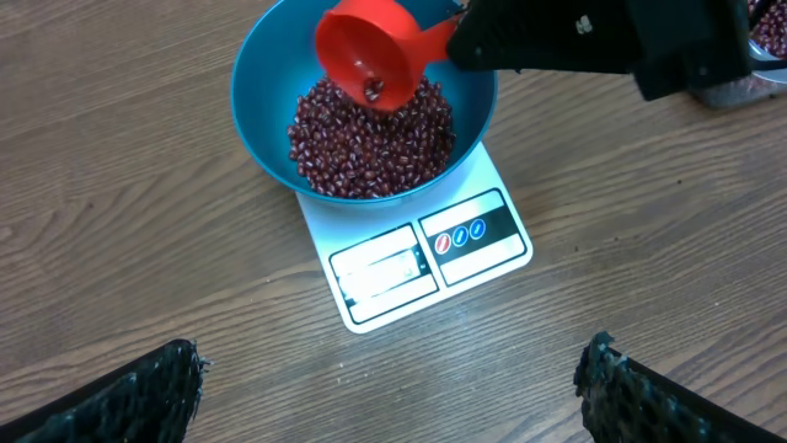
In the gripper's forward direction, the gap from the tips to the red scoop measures 6 inches.
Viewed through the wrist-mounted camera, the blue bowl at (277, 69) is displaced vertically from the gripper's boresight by 2 inches up.
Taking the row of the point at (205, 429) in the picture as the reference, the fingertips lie above it.
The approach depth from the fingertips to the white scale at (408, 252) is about 7 inches.
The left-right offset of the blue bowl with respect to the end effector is 3 inches left.
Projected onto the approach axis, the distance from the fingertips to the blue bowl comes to 9 inches.
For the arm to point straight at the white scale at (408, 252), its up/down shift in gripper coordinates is 3 inches down.
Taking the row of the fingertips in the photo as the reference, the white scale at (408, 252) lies above it.
